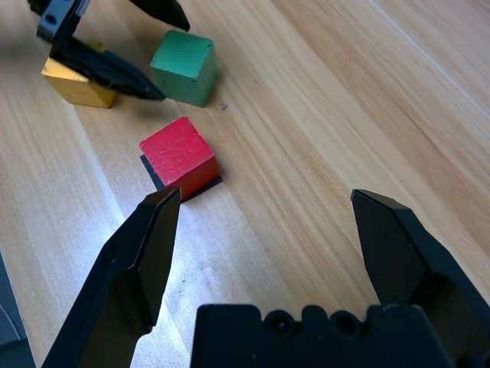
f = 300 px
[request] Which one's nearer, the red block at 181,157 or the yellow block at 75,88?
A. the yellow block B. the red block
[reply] B
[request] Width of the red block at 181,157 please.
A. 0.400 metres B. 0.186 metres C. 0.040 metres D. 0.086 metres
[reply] C
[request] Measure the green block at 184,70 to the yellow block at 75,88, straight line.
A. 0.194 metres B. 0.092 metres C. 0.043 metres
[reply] B
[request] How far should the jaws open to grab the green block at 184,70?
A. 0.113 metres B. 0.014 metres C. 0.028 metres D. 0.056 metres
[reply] D
